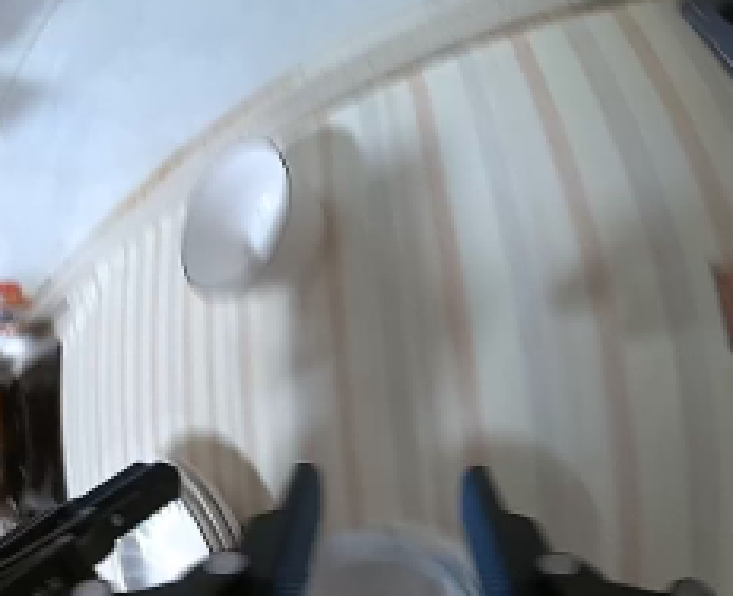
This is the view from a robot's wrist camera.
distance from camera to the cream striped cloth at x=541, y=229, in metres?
0.235m

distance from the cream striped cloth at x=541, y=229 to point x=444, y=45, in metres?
0.159m

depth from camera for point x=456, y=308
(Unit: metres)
0.254m

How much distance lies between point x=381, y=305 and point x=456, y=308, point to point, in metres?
0.050m

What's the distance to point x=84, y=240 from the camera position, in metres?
0.488m

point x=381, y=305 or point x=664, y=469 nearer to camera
point x=664, y=469

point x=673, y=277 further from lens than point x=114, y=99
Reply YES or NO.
NO

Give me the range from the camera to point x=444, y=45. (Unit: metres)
0.288m

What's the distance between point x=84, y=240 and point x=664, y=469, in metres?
0.606m

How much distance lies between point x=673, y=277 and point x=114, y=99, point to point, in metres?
0.396m

